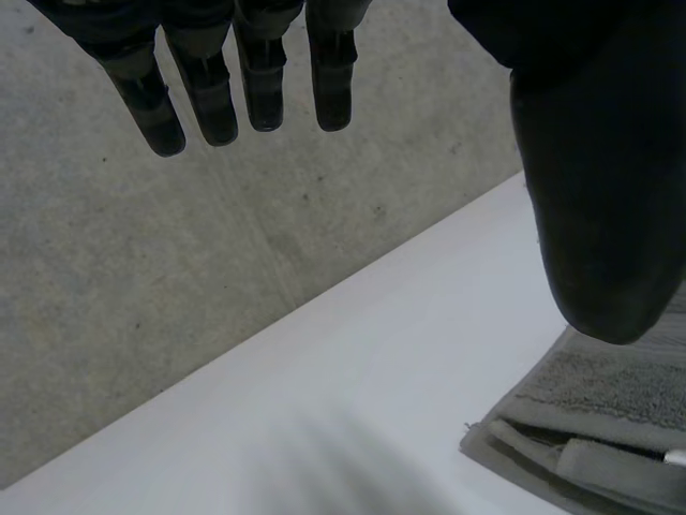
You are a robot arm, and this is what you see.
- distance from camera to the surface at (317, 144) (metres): 0.69
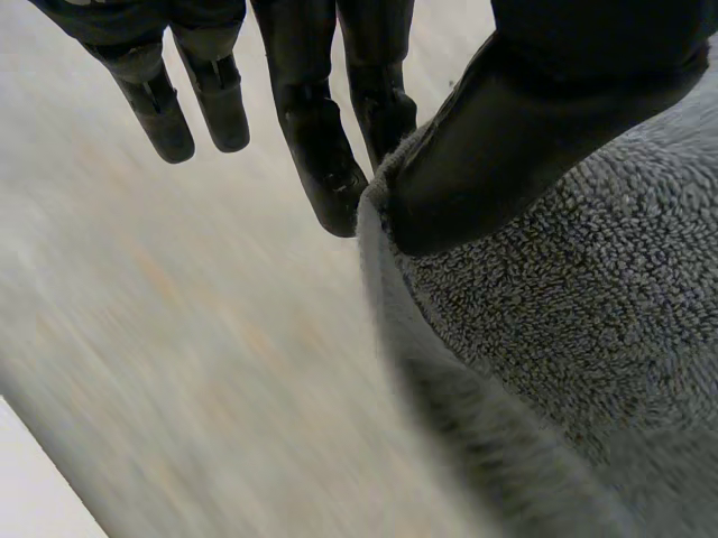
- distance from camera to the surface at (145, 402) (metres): 0.53
